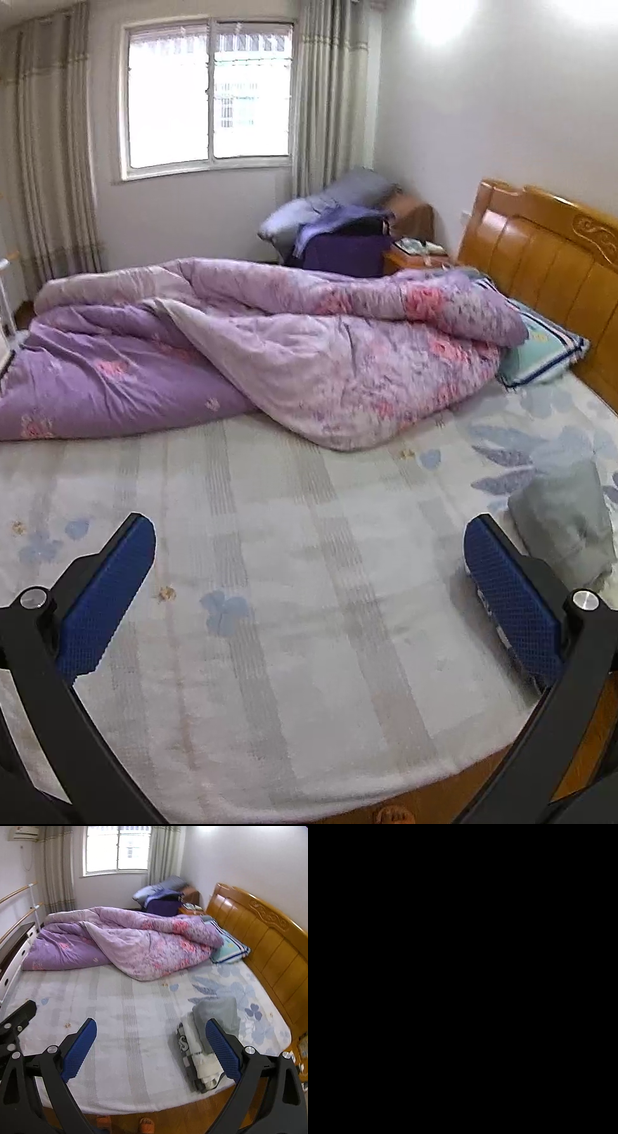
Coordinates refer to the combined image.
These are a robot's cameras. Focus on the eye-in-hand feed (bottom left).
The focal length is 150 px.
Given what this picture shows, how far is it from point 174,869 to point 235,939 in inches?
93.21

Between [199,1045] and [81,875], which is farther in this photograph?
[81,875]

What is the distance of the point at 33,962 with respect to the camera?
83.1 cm

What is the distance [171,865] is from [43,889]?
2808 mm

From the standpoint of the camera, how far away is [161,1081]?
0.530 m

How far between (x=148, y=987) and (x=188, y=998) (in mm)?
263

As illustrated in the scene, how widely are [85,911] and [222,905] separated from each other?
60.98 inches

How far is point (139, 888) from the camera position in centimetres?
270.0

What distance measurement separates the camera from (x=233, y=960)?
117.1 cm

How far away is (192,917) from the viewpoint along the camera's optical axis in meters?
1.070

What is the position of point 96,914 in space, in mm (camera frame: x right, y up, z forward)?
(-599, 687, 1324)

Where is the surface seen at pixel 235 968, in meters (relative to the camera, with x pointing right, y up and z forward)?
(0.719, 0.095, 1.127)

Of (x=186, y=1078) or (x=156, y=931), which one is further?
(x=156, y=931)

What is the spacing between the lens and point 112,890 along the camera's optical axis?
2598 mm

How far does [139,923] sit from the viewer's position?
3.795 ft

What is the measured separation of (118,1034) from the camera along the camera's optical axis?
2.204 feet

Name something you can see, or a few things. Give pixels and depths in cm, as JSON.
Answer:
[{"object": "grey folded garment", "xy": [218, 1013], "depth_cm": 54.7}]

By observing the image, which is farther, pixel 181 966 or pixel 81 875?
pixel 81 875
